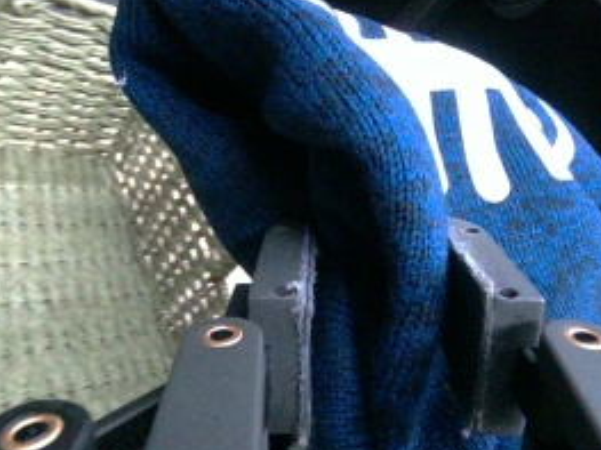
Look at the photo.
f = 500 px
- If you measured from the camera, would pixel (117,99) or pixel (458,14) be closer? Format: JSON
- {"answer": "pixel (117,99)"}
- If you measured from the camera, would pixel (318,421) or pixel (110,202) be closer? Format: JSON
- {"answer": "pixel (318,421)"}
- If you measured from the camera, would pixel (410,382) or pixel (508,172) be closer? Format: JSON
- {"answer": "pixel (410,382)"}
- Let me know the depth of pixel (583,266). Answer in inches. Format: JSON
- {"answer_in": 5}
